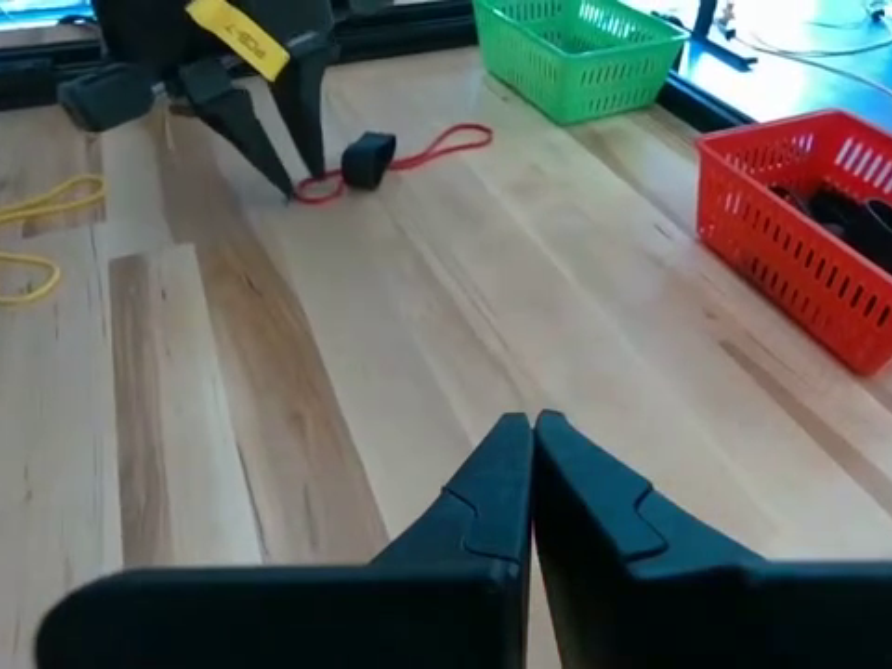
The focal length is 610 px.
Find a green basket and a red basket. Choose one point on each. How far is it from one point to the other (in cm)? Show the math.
Green basket: at (536, 43), depth ≈ 42.8 cm
Red basket: at (879, 326), depth ≈ 25.8 cm
Gap in the image plane ≈ 24.3 cm
Depth gap = 42.8 - 25.8 = 17.0 cm
Straight-line distance = √(gap in the image plane² + depth gap²) = √(24.3² + 17.0²) = 29.7 cm
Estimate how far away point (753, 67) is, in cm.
272.0
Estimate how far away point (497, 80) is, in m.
0.51
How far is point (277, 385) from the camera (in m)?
0.27
